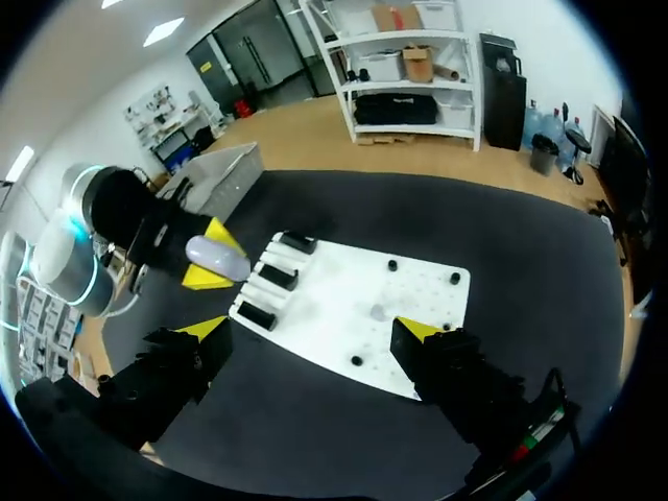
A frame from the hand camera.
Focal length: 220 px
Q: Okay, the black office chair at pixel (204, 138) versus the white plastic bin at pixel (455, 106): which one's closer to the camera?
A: the white plastic bin
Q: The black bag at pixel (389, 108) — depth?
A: 161.0 cm
